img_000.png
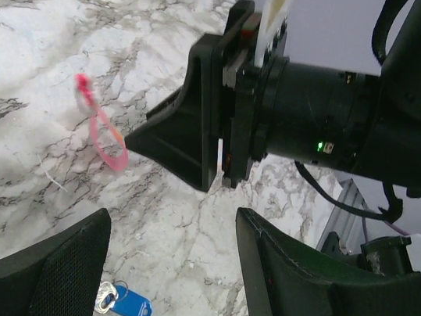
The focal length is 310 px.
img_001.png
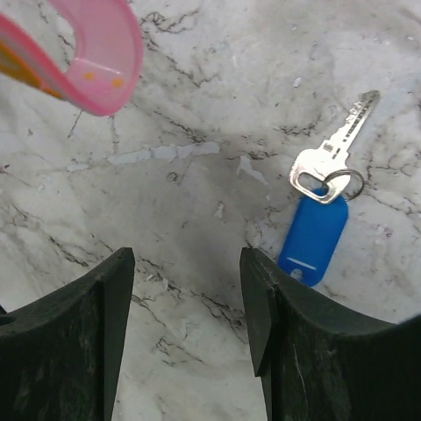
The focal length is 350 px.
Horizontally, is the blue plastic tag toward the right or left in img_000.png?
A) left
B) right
A
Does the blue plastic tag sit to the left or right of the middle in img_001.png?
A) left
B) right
B
